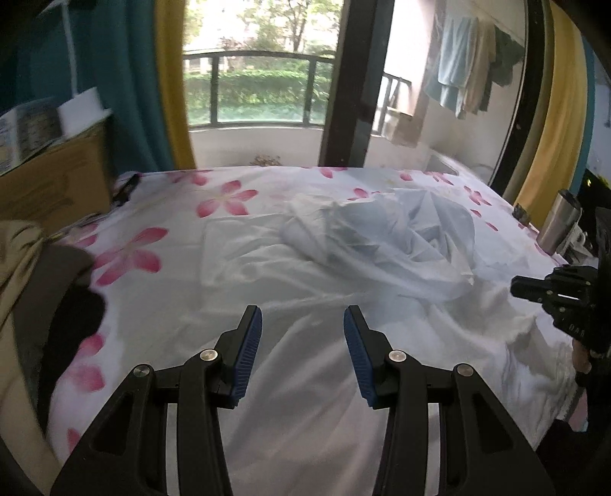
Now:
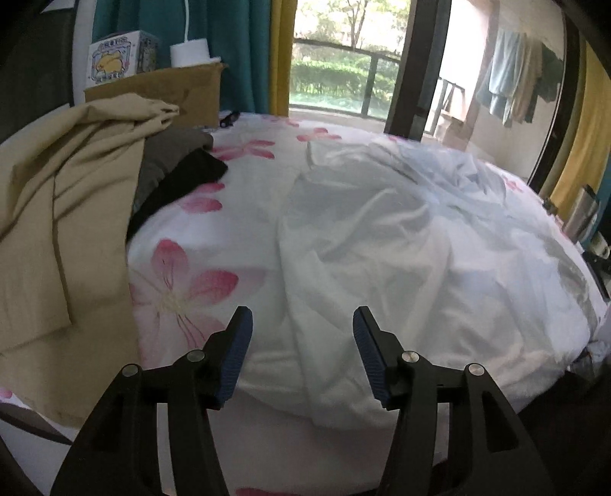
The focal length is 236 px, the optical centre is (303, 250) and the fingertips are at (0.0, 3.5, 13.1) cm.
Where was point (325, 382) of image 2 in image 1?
out of view
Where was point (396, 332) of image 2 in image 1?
out of view
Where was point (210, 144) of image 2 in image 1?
[88, 262]
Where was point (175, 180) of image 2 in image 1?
[56, 349]
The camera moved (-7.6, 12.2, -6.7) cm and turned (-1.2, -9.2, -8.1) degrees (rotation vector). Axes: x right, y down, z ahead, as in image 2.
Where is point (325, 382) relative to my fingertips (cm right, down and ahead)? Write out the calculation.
Same point in image 1: out of view, so can't triangulate
Depth by eye: about 11.1 cm
Right of the camera: about 1.2 cm
Down from the camera: about 7.0 cm
Offset = (right, down, depth) - fingertips = (1.2, 7.0, 11.1) - (0.0, 3.5, 13.1) = (1.2, 3.5, -2.0) cm
Between the fingers? no
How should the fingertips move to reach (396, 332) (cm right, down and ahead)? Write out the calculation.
Same point in image 1: out of view, so can't triangulate
Depth by eye: about 13.8 cm
Right of the camera: about 6.1 cm
Down from the camera: about 5.3 cm
Offset = (right, down, depth) - fingertips = (6.1, 5.3, 13.8) - (0.0, 3.5, 13.1) = (6.1, 1.8, 0.7) cm
Between the fingers? no
